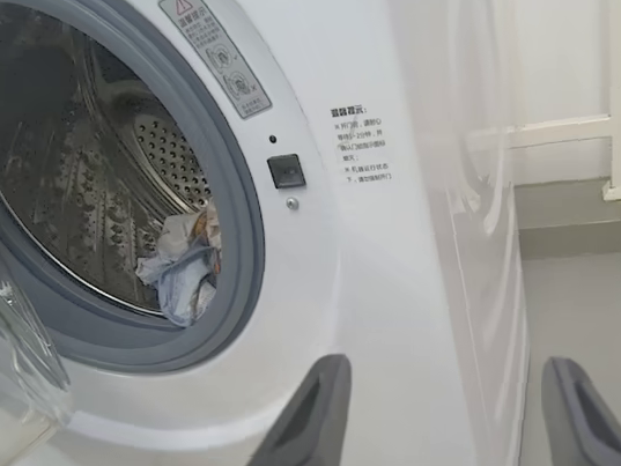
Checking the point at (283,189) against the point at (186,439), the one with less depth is the point at (283,189).
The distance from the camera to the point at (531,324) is 0.91 m.
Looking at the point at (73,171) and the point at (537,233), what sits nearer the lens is the point at (73,171).
